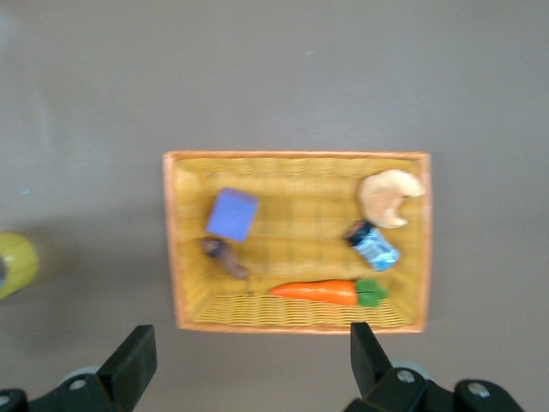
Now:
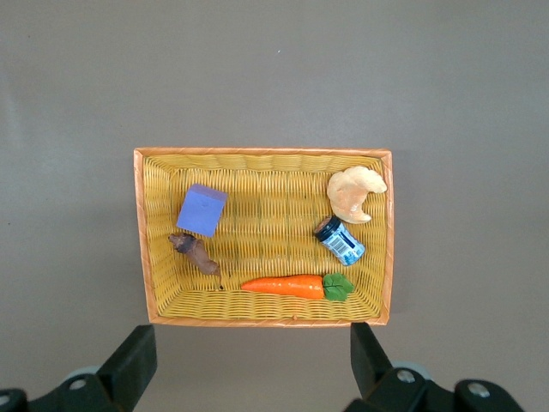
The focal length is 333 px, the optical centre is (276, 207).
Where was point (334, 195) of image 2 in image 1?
[368, 199]
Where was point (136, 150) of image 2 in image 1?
[169, 154]
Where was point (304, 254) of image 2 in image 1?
[335, 259]
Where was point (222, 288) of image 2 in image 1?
[251, 294]
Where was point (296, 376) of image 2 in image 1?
[325, 383]
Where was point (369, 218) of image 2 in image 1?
[404, 222]
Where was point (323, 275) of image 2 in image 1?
[356, 280]
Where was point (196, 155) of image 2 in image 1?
[227, 159]
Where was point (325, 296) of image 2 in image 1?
[357, 302]
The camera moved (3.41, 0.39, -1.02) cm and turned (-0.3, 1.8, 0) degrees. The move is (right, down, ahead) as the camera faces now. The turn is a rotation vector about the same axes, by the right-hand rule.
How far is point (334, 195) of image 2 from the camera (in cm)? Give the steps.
Same point in image 1: (368, 199)
Lens distortion: small
With the camera's turn undone = (368, 199) rotated by (0.3, -1.8, 0) degrees = (357, 197)
Disparity in x = 357 - 334 = 23 px
Pixels from centre = 357 - 276 = 81 px
Depth = (focal length × move right - pixels from centre × move ahead) / disparity = (333 × 3.41 - 81 × (-1.02)) / 23 = (1135.53 - (-82.62)) / 23 = 1218.15 / 23 = 53.0 cm
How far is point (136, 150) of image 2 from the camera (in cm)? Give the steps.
Same point in image 1: (169, 154)
Lens distortion: small
With the camera's turn undone = (169, 154) rotated by (0.3, -1.8, 0) degrees = (157, 152)
Disparity in x = 157 - 136 = 21 px
Pixels from centre = 157 - 276 = -119 px
Depth = (focal length × move right - pixels from centre × move ahead) / disparity = (333 × 3.41 - (-119) × (-1.02)) / 21 = (1135.53 - 121.38) / 21 = 1014.15 / 21 = 48.3 cm
